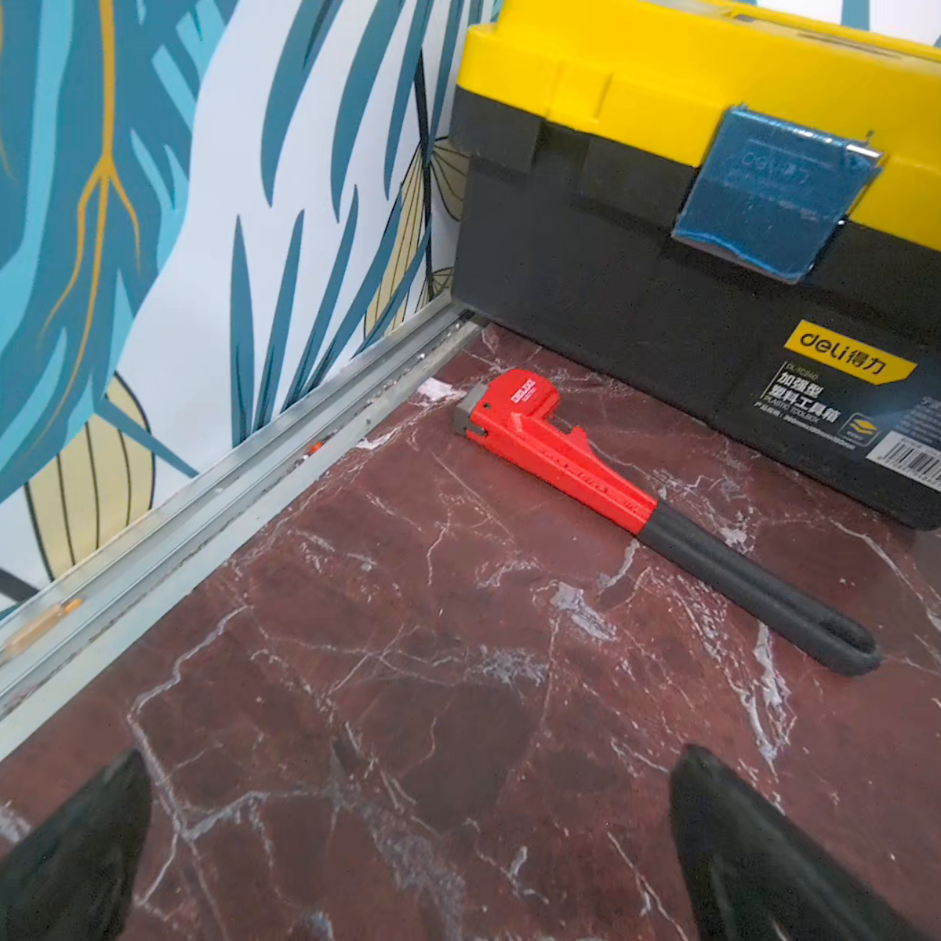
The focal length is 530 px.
(1) How far must the arm move sideways so the gripper is aligned with the barcode sticker located at (905, 455)?
Solution: 10.5 inches to the right
(2) In this picture, the yellow label located at (815, 341) is left of the gripper or right?
Solution: right
(3) In a straight line, how far is the toolbox located at (831, 230) from the fingertips?
Solution: 11.2 inches
(4) How far ahead of the fingertips, along the gripper's axis, is the barcode sticker located at (905, 455)?
Solution: 7.6 inches
(5) What's the forward offset of the yellow label located at (815, 341) from the fingertips along the tool axis?
Solution: 8.4 inches
